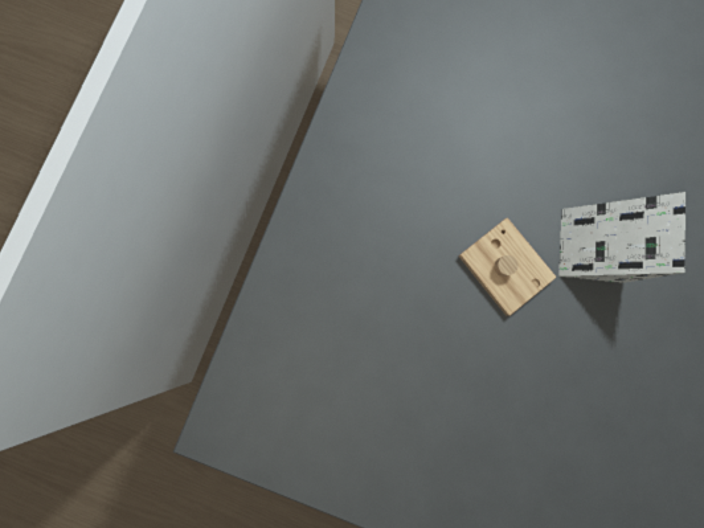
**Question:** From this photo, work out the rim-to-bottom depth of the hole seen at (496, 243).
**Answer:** 1.2cm

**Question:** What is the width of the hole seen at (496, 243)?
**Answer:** 1.5cm

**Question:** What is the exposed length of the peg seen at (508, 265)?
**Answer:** 2.6cm

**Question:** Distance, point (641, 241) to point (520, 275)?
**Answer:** 17.8cm

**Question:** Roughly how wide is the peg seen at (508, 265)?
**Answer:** 3.0cm

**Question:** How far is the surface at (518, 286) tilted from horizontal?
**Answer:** 0 degrees

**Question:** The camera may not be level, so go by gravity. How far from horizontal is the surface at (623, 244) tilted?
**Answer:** 60 degrees

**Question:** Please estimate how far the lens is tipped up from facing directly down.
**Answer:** 6 degrees

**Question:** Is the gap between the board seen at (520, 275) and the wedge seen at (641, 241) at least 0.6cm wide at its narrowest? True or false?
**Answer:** true

